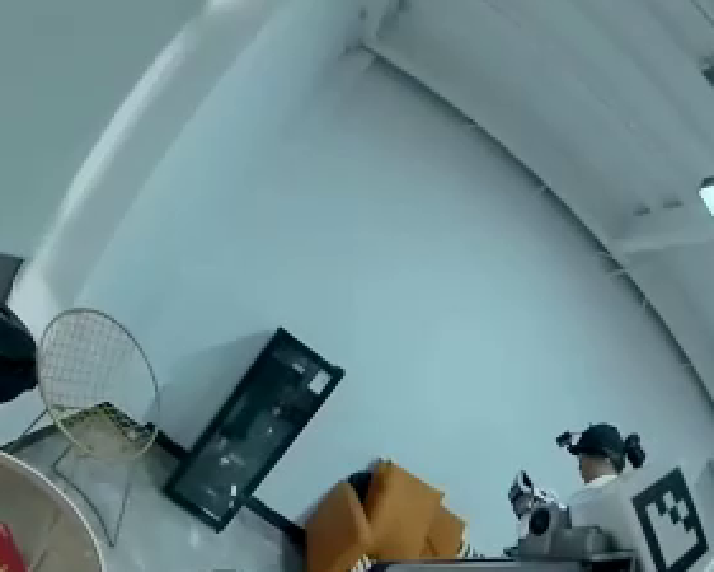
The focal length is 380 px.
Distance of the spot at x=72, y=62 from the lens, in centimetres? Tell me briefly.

The spot at x=72, y=62 has a depth from the camera of 76.7 centimetres.

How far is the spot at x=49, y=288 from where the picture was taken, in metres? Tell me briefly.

The spot at x=49, y=288 appears at a camera distance of 0.986 metres.

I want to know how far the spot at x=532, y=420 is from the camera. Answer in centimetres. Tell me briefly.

The spot at x=532, y=420 has a depth from the camera of 240.1 centimetres.

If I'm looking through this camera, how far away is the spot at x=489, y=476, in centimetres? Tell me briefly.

The distance between the lens and the spot at x=489, y=476 is 231.3 centimetres.

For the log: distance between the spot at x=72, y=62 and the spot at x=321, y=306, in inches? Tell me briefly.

Between the spot at x=72, y=62 and the spot at x=321, y=306, the distance is 64.8 inches.

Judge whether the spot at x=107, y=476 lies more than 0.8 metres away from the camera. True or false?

true

